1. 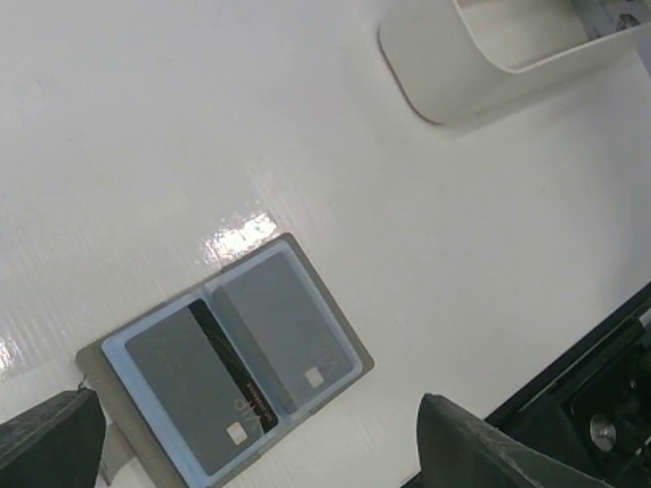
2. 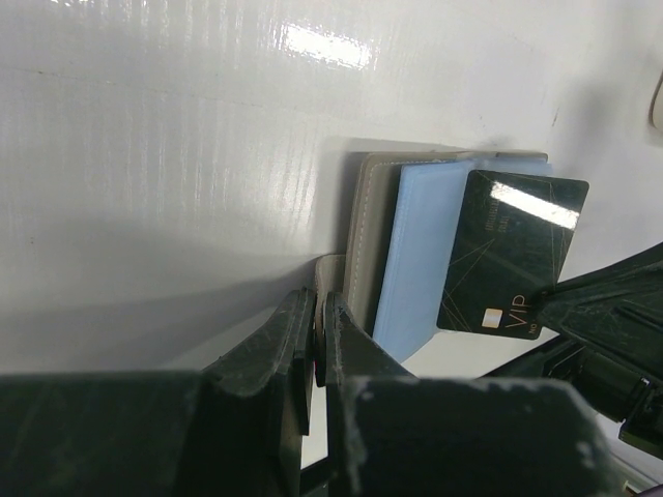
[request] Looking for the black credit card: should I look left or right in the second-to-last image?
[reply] left
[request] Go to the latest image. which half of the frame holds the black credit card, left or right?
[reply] right
